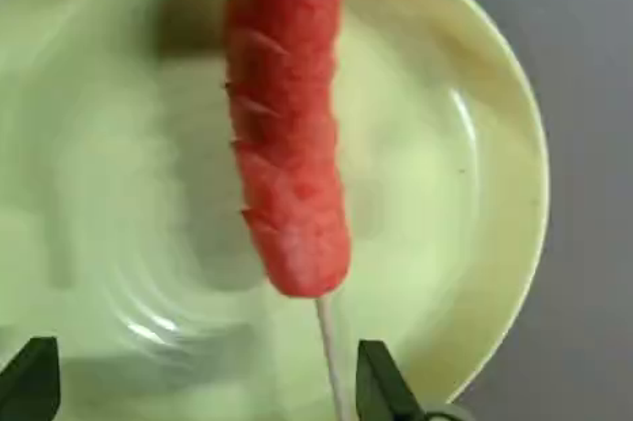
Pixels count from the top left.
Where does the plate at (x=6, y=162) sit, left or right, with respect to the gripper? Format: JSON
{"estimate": "left"}
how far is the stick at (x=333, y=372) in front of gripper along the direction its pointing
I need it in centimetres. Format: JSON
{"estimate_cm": 1.8}
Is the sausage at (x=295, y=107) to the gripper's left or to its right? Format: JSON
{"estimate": "right"}
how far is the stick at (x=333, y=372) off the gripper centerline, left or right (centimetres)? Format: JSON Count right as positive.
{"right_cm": 3.9}
